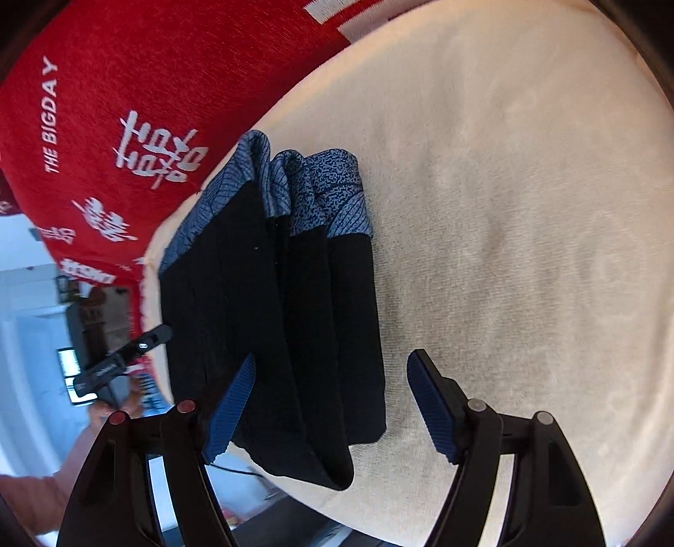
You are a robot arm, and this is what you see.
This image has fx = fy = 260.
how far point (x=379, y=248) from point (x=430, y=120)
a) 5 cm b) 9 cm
b
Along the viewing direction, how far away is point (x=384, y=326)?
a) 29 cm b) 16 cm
b
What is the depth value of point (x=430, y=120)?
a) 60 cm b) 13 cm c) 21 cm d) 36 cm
b
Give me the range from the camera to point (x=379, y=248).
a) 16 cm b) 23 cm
a
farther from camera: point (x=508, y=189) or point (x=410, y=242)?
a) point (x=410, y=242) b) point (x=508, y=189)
a
